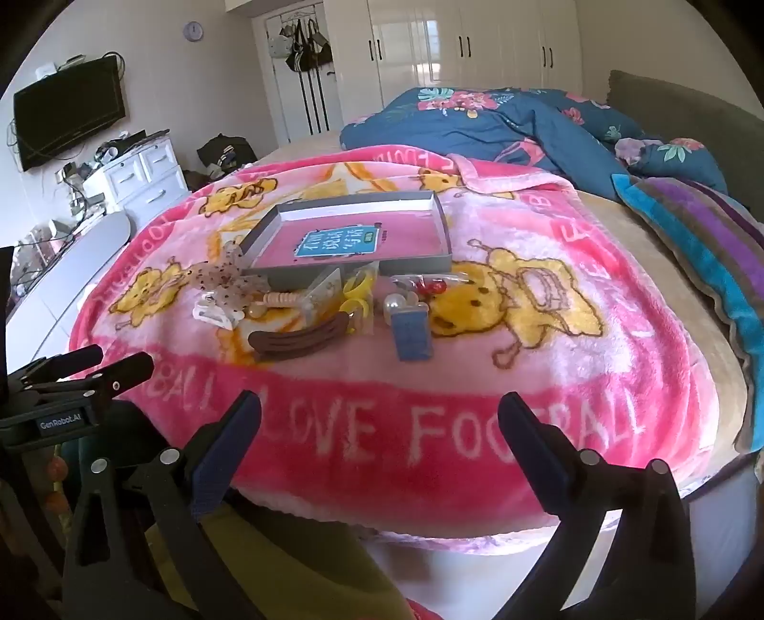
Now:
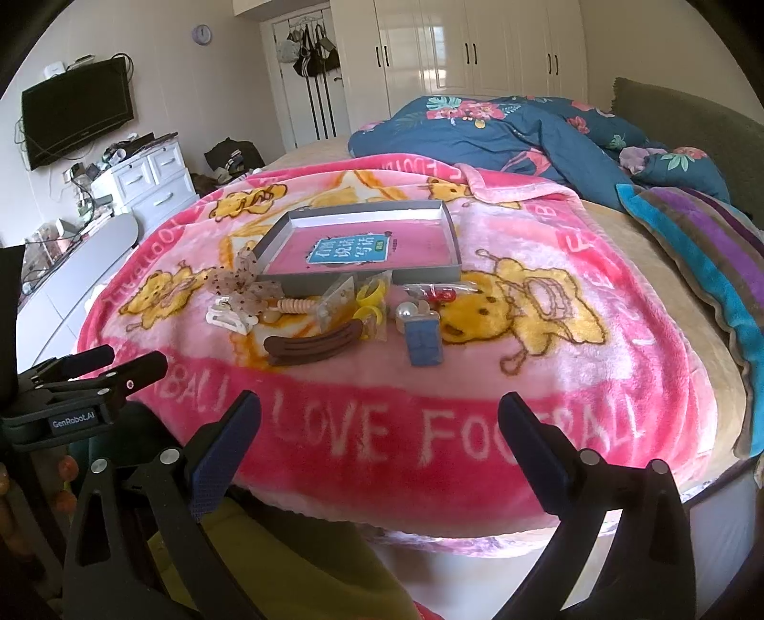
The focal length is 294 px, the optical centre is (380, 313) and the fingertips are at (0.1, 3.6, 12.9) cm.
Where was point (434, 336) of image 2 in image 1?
[422, 329]
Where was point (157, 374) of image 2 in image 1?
[143, 374]
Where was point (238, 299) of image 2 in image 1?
[223, 293]
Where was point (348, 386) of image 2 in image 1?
[334, 381]
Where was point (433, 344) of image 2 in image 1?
[422, 337]
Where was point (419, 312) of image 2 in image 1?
[408, 304]
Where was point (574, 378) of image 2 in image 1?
[570, 372]
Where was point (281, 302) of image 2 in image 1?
[266, 296]
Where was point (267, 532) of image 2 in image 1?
[258, 533]
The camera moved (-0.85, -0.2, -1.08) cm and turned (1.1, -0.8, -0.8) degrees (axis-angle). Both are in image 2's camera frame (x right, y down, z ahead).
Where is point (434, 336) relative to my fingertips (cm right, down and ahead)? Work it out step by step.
Same point in image 1: (422, 329)
Lens distortion: small
With the camera's turn undone = (422, 329) rotated by (-1.1, 0.8, 0.8) degrees = (426, 335)
Parallax in x = 426 − 434 = -8 px, too small to triangulate
Depth ≈ 25.7 cm
Right of the camera = (x − centre x) × depth ÷ focal length = (434 − 380) × 25.7 ÷ 294 = 4.7 cm
Down from the camera = (y − centre y) × depth ÷ focal length = (336 − 313) × 25.7 ÷ 294 = 2.0 cm
From the fingertips = (right, down, depth) − fingertips = (4.7, 2.0, 25.7) − (0.1, 3.6, 12.9) = (4.6, -1.6, 12.8) cm
Between the fingers? no
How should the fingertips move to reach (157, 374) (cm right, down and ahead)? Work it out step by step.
Same point in image 1: (143, 374)
Lens distortion: too large to triangulate
Depth ≈ 14.4 cm
Right of the camera ≈ -14.2 cm
Down from the camera ≈ 3.9 cm
From the fingertips = (right, down, depth) − fingertips = (-14.2, 3.9, 14.4) − (0.1, 3.6, 12.9) = (-14.3, 0.3, 1.5) cm
Between the fingers? no
